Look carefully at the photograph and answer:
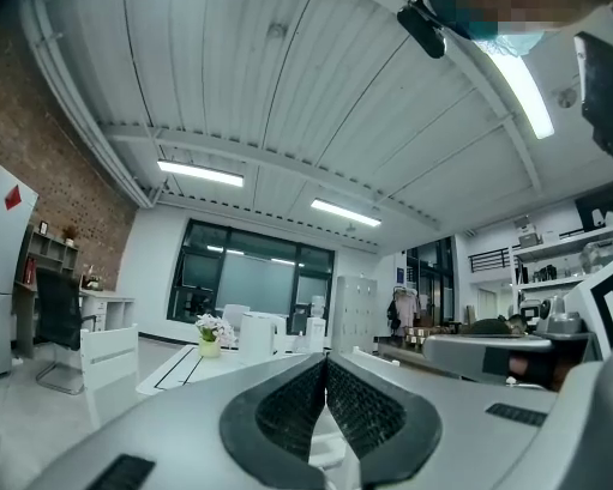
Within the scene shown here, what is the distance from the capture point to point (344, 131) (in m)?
1.794

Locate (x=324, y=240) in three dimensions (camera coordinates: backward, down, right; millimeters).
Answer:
(-4363, -120, 436)

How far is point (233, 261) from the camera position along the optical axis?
390.1 centimetres

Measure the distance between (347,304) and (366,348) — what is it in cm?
113.8

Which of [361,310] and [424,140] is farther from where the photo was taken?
[361,310]

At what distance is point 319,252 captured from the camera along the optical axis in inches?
185.48

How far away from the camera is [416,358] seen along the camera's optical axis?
280.2 centimetres

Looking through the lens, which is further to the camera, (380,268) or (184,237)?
(380,268)

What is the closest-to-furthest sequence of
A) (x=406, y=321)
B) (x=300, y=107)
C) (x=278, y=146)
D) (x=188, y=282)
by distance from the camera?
(x=300, y=107)
(x=278, y=146)
(x=188, y=282)
(x=406, y=321)

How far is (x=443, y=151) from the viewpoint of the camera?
167.1cm

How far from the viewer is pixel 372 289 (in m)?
3.939

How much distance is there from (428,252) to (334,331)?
4899 millimetres

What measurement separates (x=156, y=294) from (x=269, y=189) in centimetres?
299.0

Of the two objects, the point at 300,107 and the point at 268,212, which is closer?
the point at 300,107

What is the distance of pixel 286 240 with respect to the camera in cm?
449.5

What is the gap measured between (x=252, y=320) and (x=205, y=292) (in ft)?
11.848

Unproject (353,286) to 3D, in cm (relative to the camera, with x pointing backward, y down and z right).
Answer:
(-381.2, 92.8, 103.3)

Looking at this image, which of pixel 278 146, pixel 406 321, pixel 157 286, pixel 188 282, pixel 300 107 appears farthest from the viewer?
pixel 406 321

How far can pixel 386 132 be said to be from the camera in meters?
1.685

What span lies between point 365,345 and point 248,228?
3771 millimetres

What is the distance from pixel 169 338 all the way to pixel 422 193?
205.59 inches

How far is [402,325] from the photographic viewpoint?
4041 mm

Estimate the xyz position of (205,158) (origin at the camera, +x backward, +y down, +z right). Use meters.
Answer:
(-2.414, -1.289, -1.491)
